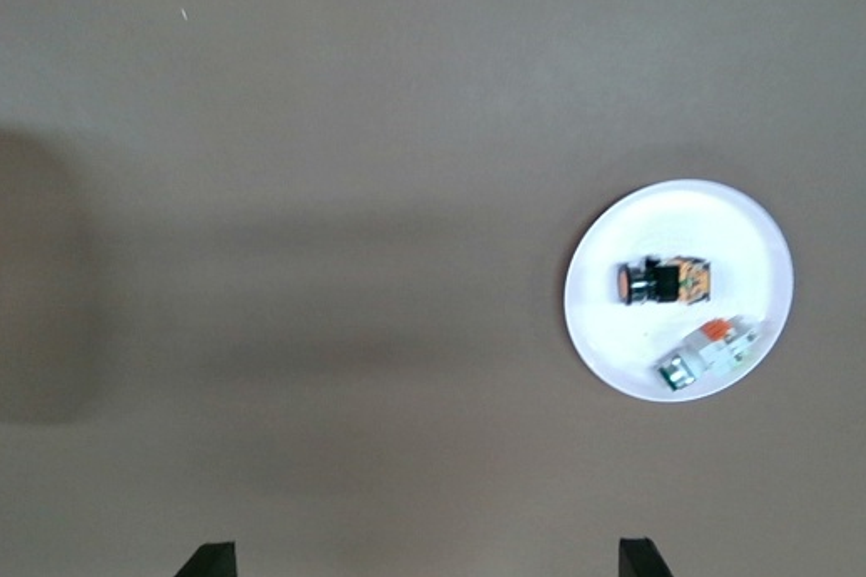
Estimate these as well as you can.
Query: From the end effector's own viewpoint, up or down to point at the white plate at (676, 218)? Reply in plain English.
Result: In the picture, up.
Query: How far ahead of the fingertips, in the direction they point, is the white plate at (676, 218) in meters? Reply in plain English.
Result: Close to 0.37 m.
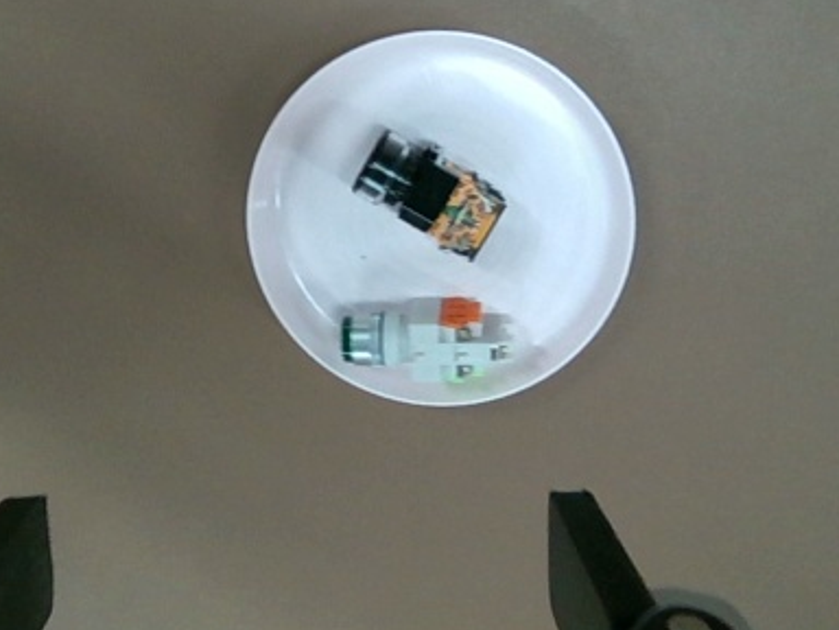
Query: How far ahead of the fingertips, in the direction they point, is the white plate at (333, 252) in meters? Reply in plain English.
Result: Close to 0.27 m.
